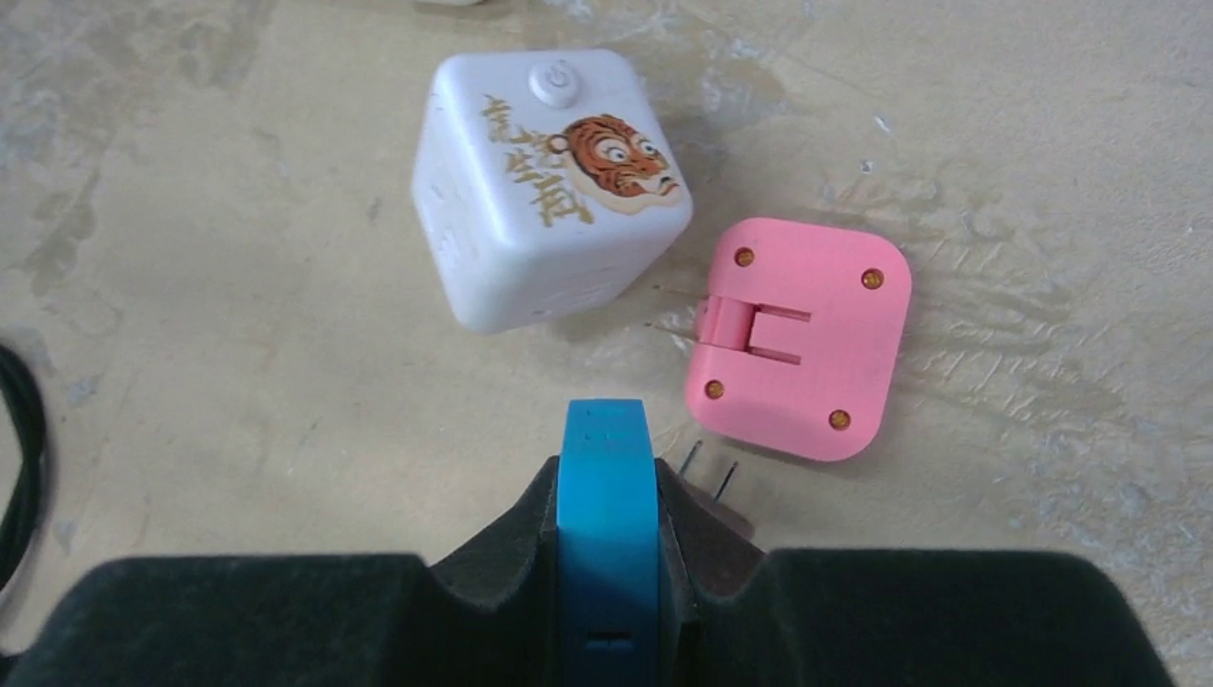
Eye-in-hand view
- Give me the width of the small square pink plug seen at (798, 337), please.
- 2.2 inches.
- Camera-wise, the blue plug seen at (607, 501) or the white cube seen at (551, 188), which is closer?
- The blue plug.
